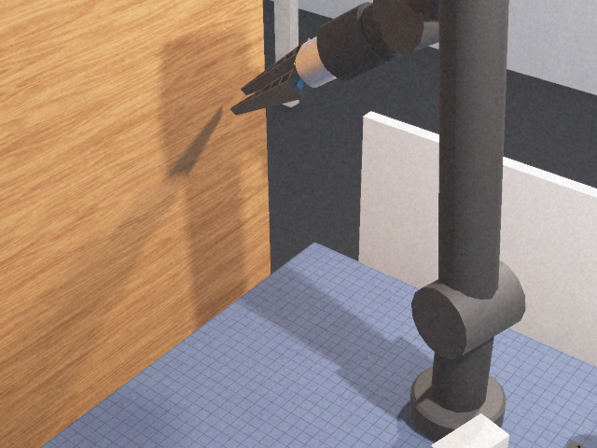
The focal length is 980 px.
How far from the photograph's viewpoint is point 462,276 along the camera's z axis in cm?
102.1

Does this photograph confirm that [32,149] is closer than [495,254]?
No

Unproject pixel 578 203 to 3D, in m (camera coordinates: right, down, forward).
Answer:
(0.371, -0.028, 1.303)

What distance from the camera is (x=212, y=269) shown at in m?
1.449

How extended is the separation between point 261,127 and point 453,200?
0.503 meters

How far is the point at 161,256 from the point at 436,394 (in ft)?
1.423

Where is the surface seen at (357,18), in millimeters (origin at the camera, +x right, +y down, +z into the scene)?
(68, -237, 1135)

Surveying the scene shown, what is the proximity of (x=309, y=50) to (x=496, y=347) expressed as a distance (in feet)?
1.465

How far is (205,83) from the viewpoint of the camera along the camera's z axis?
1292 millimetres

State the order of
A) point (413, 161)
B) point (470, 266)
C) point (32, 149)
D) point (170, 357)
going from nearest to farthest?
point (470, 266) → point (32, 149) → point (170, 357) → point (413, 161)

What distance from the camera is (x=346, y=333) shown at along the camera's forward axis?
129.0 cm

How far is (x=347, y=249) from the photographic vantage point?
9.090 ft

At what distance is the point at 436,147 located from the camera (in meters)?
1.413

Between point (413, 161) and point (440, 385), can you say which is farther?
point (413, 161)

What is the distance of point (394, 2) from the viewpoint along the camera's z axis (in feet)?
3.563

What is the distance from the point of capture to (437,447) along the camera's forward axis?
40.99 inches

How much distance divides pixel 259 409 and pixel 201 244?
1.033 feet

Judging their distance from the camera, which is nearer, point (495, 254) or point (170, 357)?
point (495, 254)

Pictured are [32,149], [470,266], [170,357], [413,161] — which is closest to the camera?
[470,266]

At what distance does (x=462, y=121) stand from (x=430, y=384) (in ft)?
1.189

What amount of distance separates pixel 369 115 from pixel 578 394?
20.52 inches

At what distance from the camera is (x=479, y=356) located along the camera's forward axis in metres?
1.076

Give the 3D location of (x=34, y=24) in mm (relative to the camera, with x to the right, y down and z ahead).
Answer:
(-278, -210, 1037)
